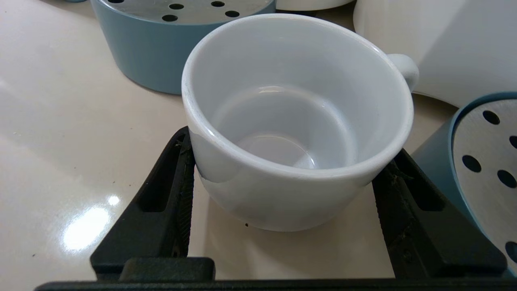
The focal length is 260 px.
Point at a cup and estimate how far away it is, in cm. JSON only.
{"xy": [297, 121], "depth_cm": 13.5}
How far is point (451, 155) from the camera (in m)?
0.11
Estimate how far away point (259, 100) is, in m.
0.13
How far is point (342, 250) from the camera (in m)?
0.14
